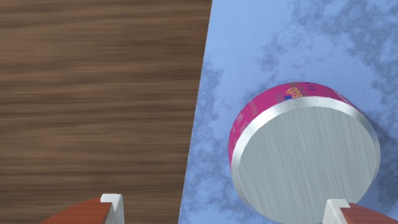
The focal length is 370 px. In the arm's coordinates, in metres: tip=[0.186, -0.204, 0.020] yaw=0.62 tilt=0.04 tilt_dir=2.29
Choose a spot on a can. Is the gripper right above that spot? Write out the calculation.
Can: at (301, 152)
Spot straight below the gripper: (213, 97)
Gap right in the image ~ 0.048 m
Gap up in the image ~ -0.018 m
Image right, in the arm's axes = (cos(yaw), sin(yaw)) = (cos(0.62), sin(0.62)) = (0.814, 0.581)
Image up, in the arm's axes = (-sin(yaw), cos(yaw)) = (-0.581, 0.814)
Move = gap right * image right + gap up * image up = 0.048 * (0.814, 0.581) + (-0.018) * (-0.581, 0.814) = (0.050, 0.013) m
Goal = tip + move = (0.186, -0.204) + (0.050, 0.013) = (0.236, -0.191) m
Length of the move = sqrt(0.050**2 + 0.013**2) = 0.052 m
Lined up (within 0.02 m)? 0.052 >= 0.02, so no
